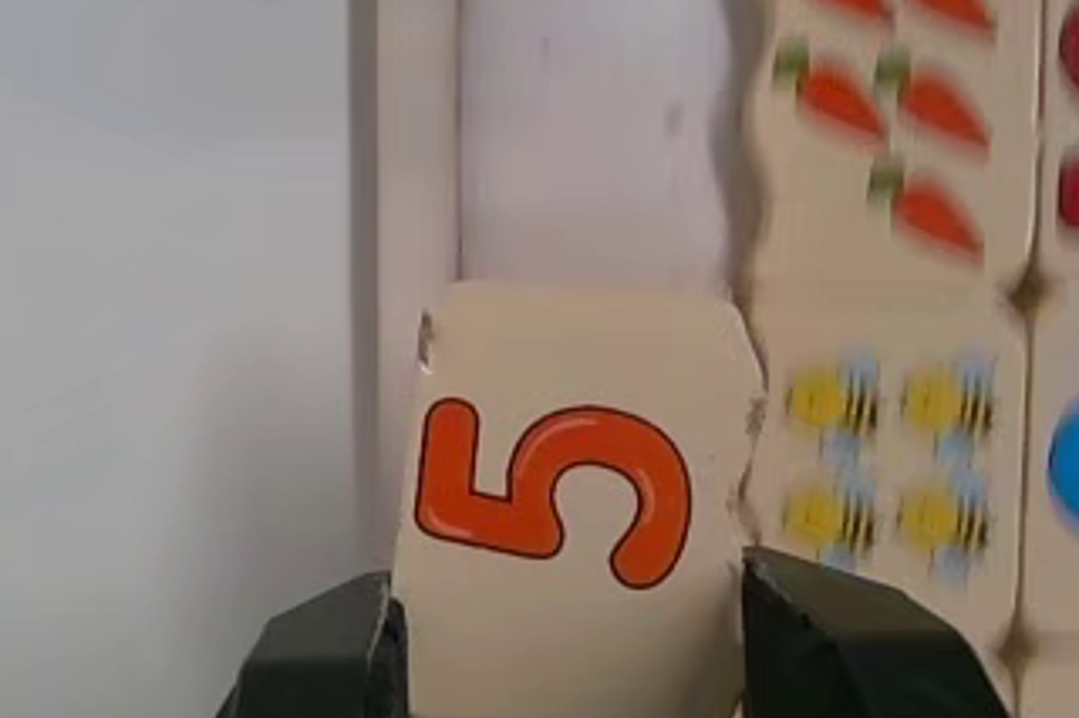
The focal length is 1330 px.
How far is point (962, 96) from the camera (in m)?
0.130
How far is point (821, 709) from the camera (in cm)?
8.1
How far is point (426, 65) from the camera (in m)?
0.132
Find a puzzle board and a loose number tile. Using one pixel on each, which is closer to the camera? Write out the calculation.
Puzzle board: at (396, 62), depth ~ 13.2 cm
Loose number tile: at (568, 503), depth ~ 9.7 cm
Depths: 9.7 < 13.2
Answer: loose number tile
